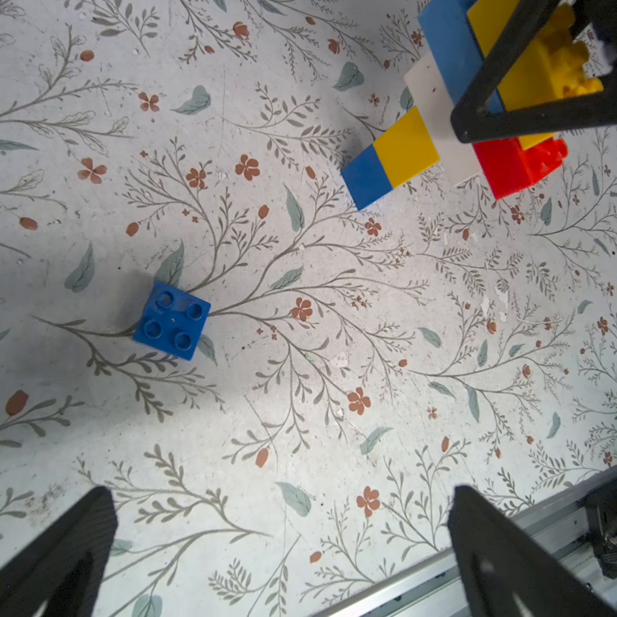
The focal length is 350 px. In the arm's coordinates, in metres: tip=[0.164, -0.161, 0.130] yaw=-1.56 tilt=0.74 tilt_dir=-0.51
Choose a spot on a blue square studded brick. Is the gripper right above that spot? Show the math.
Blue square studded brick: pixel (171, 326)
Spot straight below the gripper: (194, 431)
Offset right in the image ≈ -0.018 m
Offset up in the image ≈ 0.053 m
Image right, in the arm's axes = (cos(yaw), sin(yaw)) = (cos(-1.56), sin(-1.56)) = (0.011, -1.000)
Image up, in the arm's axes = (-sin(yaw), cos(yaw)) = (1.000, 0.011)
Move = offset right × image right + offset up × image up = -0.018 × (0.011, -1.000) + 0.053 × (1.000, 0.011) = (0.053, 0.019) m
Goal = tip + move = (0.164, -0.161) + (0.053, 0.019) = (0.217, -0.142) m
Distance to move = √(0.053² + 0.019²) = 0.056 m
Lined up (within 0.02 m)? 0.056 ≥ 0.02, so no
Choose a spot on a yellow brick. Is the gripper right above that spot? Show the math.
Yellow brick: pixel (406, 149)
Spot straight below the gripper: (194, 431)
Offset right in the image ≈ 0.109 m
Offset up in the image ≈ 0.155 m
Image right, in the arm's axes = (cos(yaw), sin(yaw)) = (cos(-1.56), sin(-1.56)) = (0.011, -1.000)
Image up, in the arm's axes = (-sin(yaw), cos(yaw)) = (1.000, 0.011)
Move = offset right × image right + offset up × image up = 0.109 × (0.011, -1.000) + 0.155 × (1.000, 0.011) = (0.156, -0.107) m
Goal = tip + move = (0.164, -0.161) + (0.156, -0.107) = (0.320, -0.268) m
Distance to move = √(0.156² + (-0.107)²) = 0.189 m
Lined up (within 0.02 m)? 0.189 ≥ 0.02, so no
